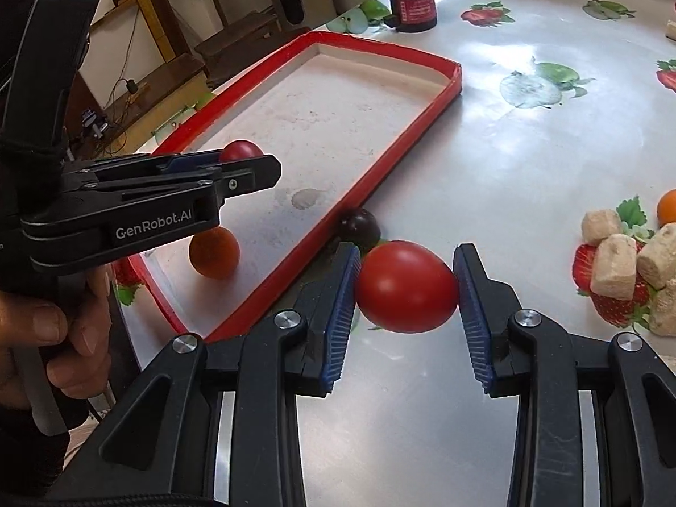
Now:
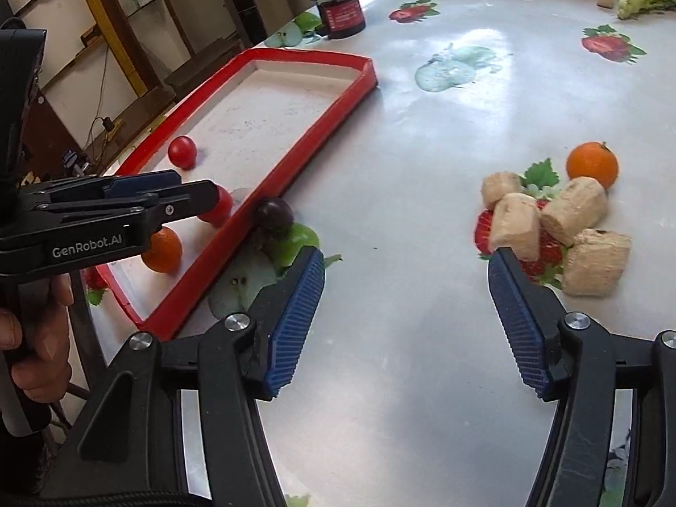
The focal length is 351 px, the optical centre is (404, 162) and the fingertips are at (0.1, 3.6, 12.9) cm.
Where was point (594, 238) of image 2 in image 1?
out of view
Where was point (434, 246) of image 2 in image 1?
[531, 276]
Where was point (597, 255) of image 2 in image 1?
out of view
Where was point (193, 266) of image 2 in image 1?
[265, 279]
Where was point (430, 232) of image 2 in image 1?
[526, 262]
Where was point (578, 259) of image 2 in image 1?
[674, 305]
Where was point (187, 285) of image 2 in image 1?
[256, 301]
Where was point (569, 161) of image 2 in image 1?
[661, 205]
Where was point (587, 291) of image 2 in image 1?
[674, 333]
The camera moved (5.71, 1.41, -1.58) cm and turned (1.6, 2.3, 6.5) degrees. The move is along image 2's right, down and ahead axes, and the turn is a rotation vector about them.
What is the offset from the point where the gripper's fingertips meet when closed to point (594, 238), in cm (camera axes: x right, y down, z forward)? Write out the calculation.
Same point in image 1: out of view, so can't triangulate
Depth ~ 15.0 cm
Right of the camera ~ 9.3 cm
Down from the camera ~ 3.7 cm
Offset = (right, down, depth) - fingertips = (9.3, 3.7, 15.0) - (0.1, 3.6, 12.9) = (9.2, 0.1, 2.1) cm
Between the fingers? no
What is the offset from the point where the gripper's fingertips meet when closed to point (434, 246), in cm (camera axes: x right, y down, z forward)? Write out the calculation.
Same point in image 1: (531, 276)
Lens distortion: too large to triangulate
Depth ~ 20.3 cm
Right of the camera = (x - centre x) * depth / focal length = (434 - 404) * 20.3 / 351 = 1.7 cm
Down from the camera = (y - centre y) * depth / focal length = (246 - 162) * 20.3 / 351 = 4.9 cm
Offset = (right, down, depth) - fingertips = (1.7, 4.9, 20.3) - (0.1, 3.6, 12.9) = (1.6, 1.3, 7.4) cm
Between the fingers? no
